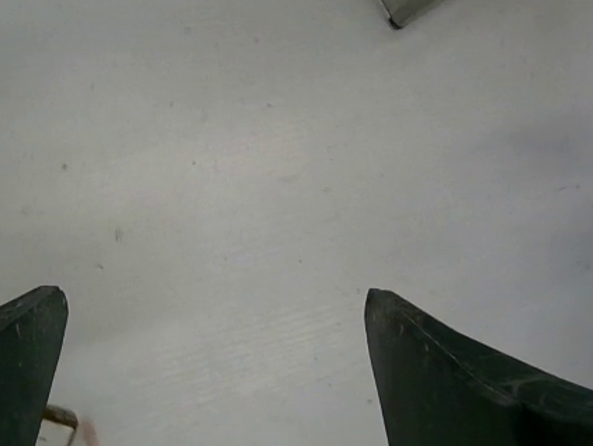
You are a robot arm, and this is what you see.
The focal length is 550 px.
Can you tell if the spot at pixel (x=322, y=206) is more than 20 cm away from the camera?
Yes
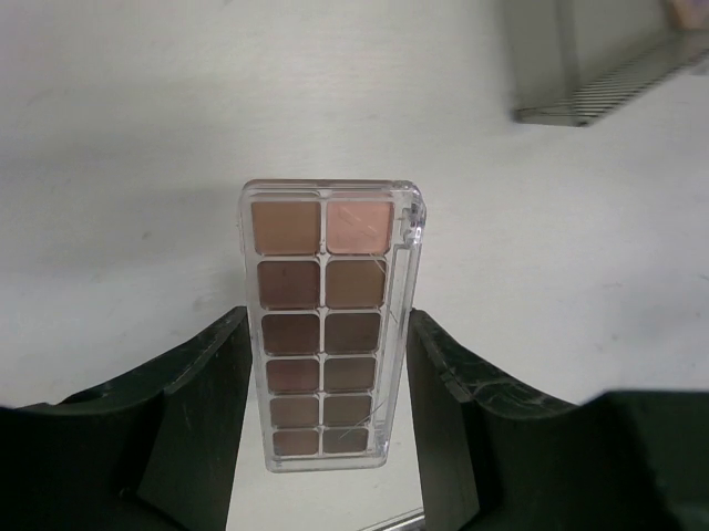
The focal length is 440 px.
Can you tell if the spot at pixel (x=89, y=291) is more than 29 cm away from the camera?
No
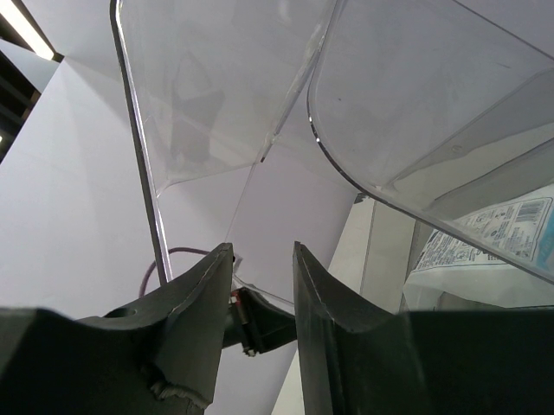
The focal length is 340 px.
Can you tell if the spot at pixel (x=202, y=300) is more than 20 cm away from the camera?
No
